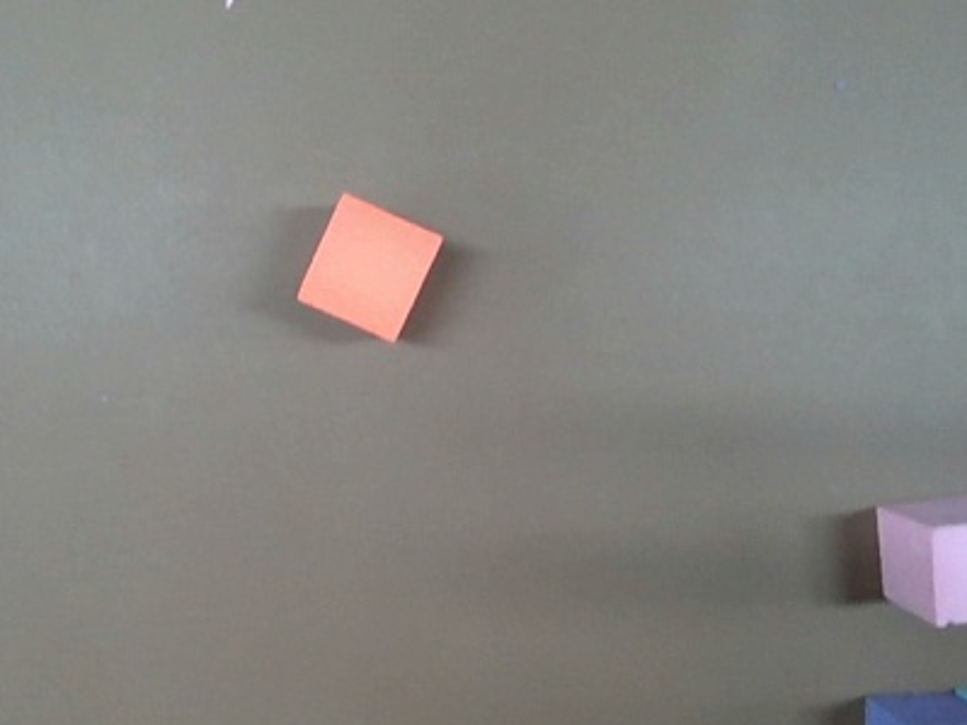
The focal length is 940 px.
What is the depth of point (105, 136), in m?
0.559
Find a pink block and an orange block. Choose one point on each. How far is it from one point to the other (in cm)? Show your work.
Pink block: pixel (963, 561), depth ≈ 53.3 cm
Orange block: pixel (376, 258), depth ≈ 51.0 cm
Gap in the image plane ≈ 37.6 cm
Depth gap = 53.3 - 51.0 = 2.3 cm
Distance = √(gap in the image plane² + depth gap²) = √(37.6² + 2.3²) = 37.7 cm
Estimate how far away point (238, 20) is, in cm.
54.8
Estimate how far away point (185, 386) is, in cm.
58.2
